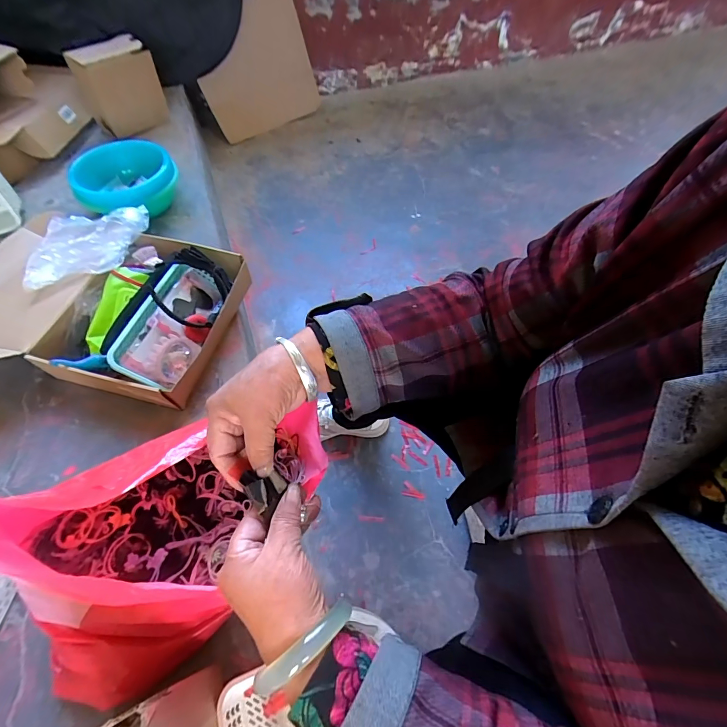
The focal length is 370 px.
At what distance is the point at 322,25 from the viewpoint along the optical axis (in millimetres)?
1623

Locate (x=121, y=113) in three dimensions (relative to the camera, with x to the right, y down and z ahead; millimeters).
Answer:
(-790, -819, 1202)

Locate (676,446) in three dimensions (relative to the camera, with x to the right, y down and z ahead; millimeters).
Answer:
(137, 36, 161)

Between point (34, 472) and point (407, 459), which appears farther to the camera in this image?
point (407, 459)

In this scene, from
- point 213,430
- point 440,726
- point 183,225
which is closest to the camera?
point 440,726

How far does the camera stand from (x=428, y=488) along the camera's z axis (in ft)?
2.57

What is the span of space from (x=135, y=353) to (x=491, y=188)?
4.347ft

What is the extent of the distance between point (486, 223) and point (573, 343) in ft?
3.48

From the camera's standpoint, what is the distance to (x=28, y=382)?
70.5 centimetres

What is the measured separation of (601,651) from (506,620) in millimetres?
169

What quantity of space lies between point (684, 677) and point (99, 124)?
5.659 ft

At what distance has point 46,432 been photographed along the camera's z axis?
0.65 metres

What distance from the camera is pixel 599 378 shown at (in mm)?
240

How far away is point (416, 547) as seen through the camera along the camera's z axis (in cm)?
72.6

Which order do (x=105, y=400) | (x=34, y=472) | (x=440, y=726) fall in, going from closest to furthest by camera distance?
(x=440, y=726) → (x=34, y=472) → (x=105, y=400)

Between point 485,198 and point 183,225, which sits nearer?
point 183,225

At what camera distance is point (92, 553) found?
459 mm

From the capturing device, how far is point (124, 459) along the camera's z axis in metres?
0.45

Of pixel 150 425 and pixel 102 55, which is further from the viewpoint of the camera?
pixel 102 55

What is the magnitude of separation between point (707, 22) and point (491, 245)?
1906mm

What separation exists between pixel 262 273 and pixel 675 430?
110.5cm

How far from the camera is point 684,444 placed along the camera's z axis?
160 mm

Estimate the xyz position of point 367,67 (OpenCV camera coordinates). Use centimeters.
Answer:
(1.8, -136.3, 169.3)
